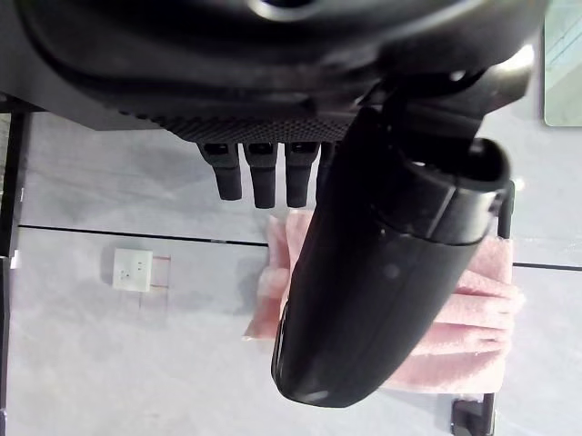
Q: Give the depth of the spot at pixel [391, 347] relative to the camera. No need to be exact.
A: 62 millimeters.
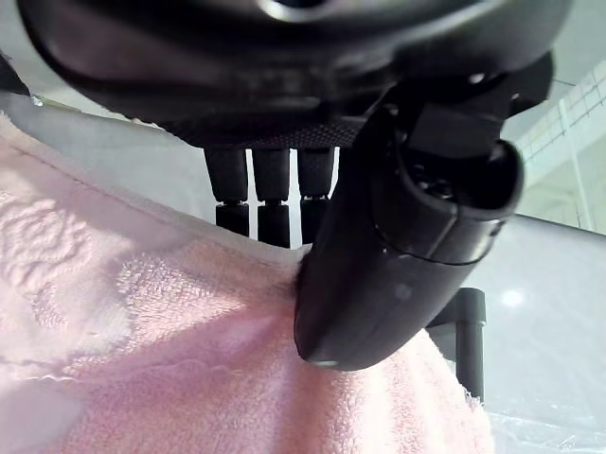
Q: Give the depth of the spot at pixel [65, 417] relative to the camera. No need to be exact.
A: 110 millimeters.
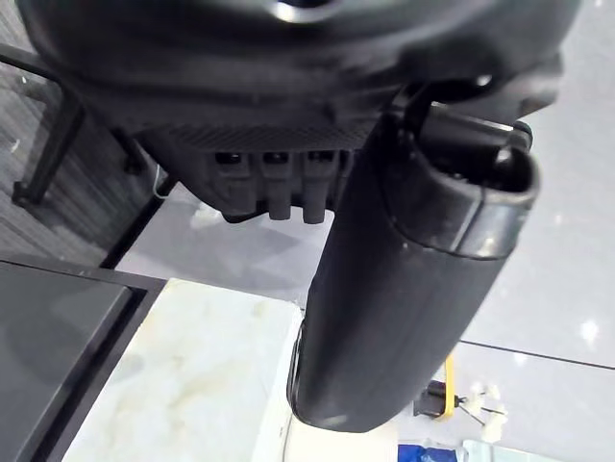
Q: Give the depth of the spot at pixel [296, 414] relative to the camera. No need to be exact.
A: 82 millimeters.
